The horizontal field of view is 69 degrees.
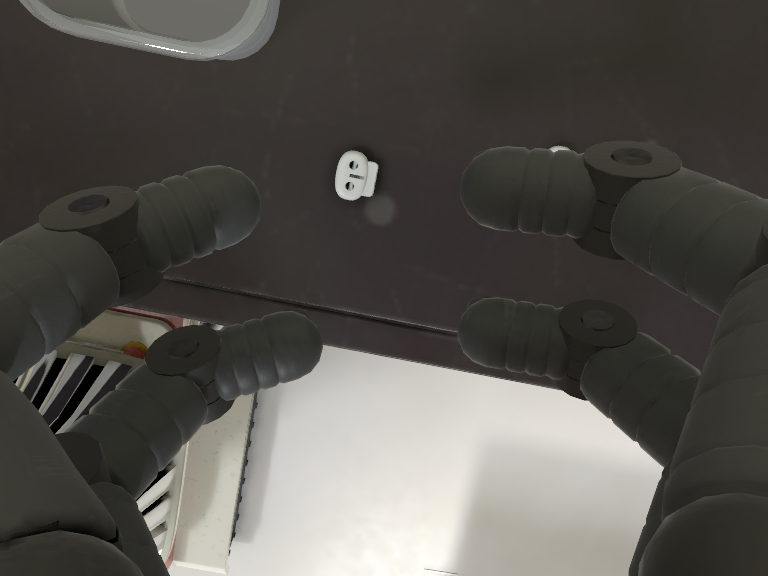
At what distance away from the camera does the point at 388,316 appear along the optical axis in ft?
0.892

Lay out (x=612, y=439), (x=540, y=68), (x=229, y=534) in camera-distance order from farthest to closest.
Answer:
(x=612, y=439), (x=229, y=534), (x=540, y=68)

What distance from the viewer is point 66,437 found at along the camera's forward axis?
0.334ft

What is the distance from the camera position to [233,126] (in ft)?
0.834

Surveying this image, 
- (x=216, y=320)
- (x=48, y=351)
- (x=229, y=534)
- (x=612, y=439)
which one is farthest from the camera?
(x=612, y=439)

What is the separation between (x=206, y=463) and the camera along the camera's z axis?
1.021m

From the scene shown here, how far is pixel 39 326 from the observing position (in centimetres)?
8.3

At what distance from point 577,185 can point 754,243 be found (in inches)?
1.15

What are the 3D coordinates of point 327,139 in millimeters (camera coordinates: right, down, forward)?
(-26, -67, 255)

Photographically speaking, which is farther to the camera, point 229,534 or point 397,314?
point 229,534

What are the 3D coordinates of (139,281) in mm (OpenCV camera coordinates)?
(-43, -1, 99)

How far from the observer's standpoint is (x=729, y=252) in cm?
7.8

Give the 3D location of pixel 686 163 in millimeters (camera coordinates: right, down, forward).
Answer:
(138, -57, 257)

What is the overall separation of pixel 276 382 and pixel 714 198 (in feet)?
0.301

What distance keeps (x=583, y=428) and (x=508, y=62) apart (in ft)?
3.402

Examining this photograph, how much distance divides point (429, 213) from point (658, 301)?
0.118m

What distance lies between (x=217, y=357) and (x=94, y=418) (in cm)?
2.6

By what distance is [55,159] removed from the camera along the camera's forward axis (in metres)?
0.257

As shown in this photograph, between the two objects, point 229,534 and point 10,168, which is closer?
point 10,168

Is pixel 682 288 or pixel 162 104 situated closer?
pixel 682 288

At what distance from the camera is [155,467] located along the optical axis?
108 millimetres

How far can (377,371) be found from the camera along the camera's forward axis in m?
1.121

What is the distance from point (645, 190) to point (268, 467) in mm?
1177
